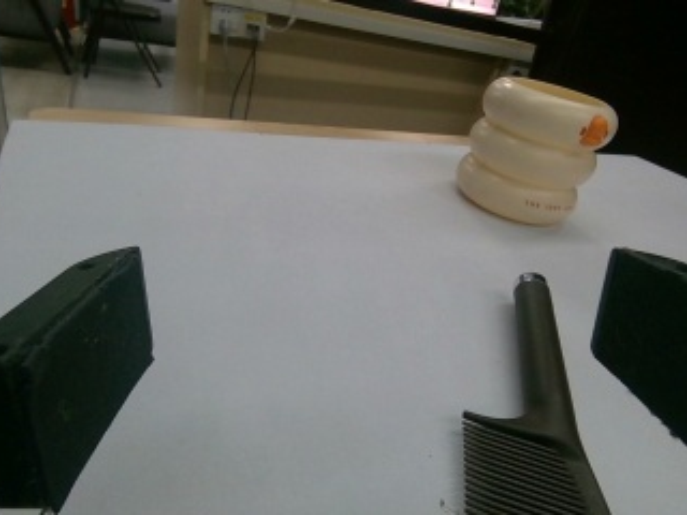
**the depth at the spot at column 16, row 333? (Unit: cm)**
About 6.0 centimetres from the camera.

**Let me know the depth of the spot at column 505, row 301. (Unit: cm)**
It's roughly 28.4 centimetres from the lens.

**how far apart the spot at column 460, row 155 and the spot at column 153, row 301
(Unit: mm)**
Somewhere around 406 millimetres.

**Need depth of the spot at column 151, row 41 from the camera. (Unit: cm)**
Its depth is about 293.8 centimetres.

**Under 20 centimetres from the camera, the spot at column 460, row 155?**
nope

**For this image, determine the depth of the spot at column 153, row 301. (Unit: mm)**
It's 212 millimetres away.

